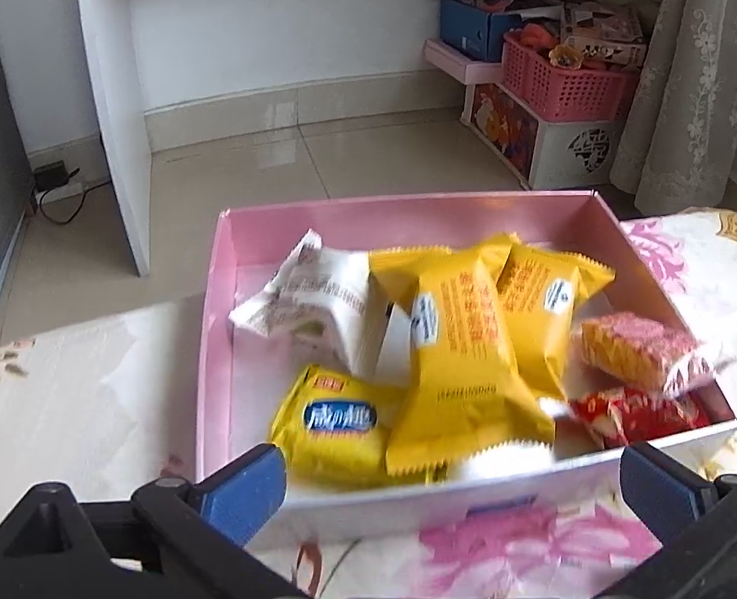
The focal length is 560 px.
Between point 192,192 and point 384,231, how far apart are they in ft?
2.478

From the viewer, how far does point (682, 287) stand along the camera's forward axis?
0.359m

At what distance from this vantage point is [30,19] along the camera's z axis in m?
0.781

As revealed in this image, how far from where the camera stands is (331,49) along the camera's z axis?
3.607ft

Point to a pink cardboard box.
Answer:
(219, 336)

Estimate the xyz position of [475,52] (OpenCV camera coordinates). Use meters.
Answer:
(0.198, -0.493, 1.014)

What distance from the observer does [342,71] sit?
1143mm

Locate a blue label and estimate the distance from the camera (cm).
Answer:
(334, 422), 25.2 cm

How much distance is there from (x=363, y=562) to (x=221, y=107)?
106.7 cm

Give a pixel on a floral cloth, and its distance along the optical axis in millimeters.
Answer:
[47, 411], 280 millimeters

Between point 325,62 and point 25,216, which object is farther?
point 325,62

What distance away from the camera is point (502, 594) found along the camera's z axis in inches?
8.41

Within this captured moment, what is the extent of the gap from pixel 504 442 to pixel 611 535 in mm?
75

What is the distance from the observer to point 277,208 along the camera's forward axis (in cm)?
33.8

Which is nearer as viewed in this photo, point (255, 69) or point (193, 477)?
point (193, 477)

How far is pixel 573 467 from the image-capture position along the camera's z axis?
0.696 feet

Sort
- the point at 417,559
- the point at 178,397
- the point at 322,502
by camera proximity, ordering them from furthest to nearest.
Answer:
the point at 178,397
the point at 417,559
the point at 322,502

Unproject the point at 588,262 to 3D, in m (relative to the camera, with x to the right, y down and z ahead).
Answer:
(0.131, -0.023, 0.315)

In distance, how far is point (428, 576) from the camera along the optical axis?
223 mm

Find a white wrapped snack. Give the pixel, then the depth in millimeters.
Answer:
(316, 306), 277 millimeters

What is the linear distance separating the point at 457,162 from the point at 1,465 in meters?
0.998

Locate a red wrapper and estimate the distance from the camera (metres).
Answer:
(637, 414), 0.243 metres

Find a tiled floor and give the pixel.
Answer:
(308,157)
